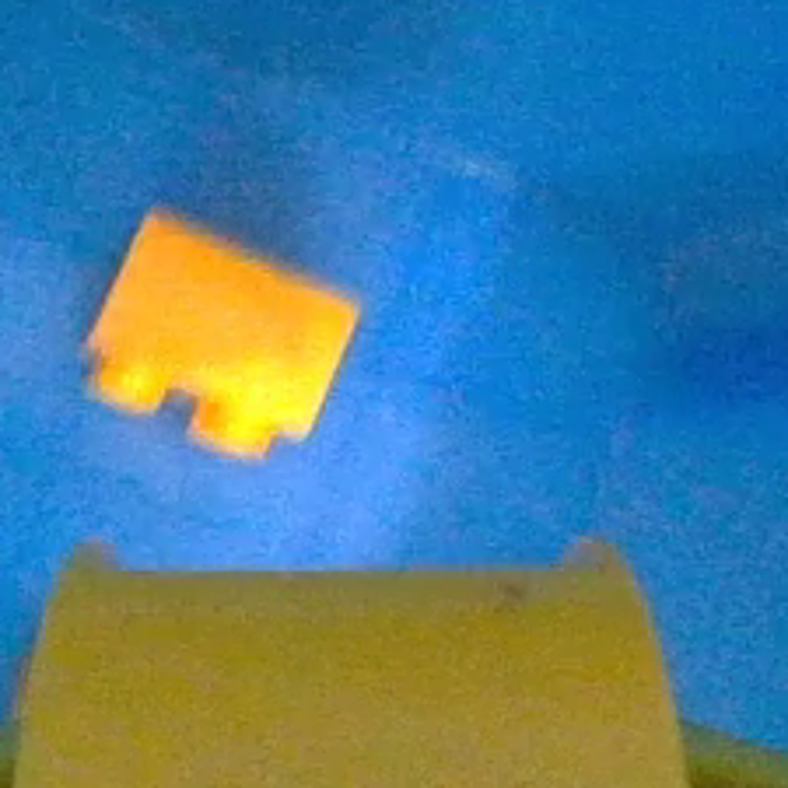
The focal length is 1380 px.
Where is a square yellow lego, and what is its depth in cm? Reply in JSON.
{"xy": [204, 316], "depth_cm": 18.2}
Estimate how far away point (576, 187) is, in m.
0.21
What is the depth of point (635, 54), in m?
0.16
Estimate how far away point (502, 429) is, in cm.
21.9
